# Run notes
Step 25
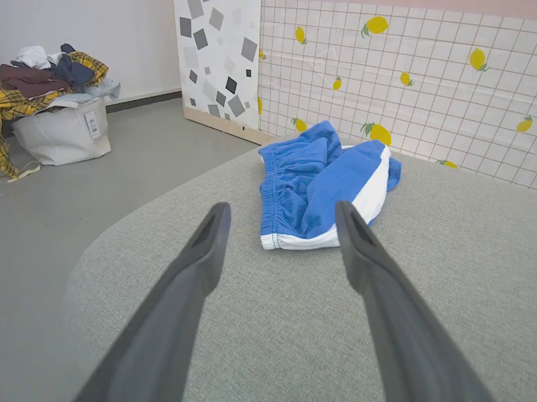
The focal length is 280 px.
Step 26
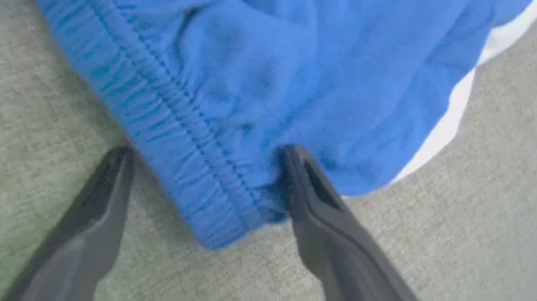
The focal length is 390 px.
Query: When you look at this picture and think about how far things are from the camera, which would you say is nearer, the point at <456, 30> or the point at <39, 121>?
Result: the point at <39, 121>
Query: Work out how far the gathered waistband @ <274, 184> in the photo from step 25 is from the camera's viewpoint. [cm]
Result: roughly 33 centimeters
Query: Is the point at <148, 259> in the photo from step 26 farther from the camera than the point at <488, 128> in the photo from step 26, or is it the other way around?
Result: the point at <488, 128> in the photo from step 26
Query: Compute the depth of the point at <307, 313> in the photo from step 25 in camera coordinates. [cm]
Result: roughly 24 centimeters
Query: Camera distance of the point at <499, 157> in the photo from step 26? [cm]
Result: roughly 20 centimeters
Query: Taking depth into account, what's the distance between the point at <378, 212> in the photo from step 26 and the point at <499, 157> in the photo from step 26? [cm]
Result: roughly 8 centimeters
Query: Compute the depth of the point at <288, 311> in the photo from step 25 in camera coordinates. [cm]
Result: roughly 24 centimeters
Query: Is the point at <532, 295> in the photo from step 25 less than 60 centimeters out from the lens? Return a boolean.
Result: true
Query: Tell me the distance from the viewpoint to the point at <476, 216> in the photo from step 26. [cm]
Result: roughly 18 centimeters
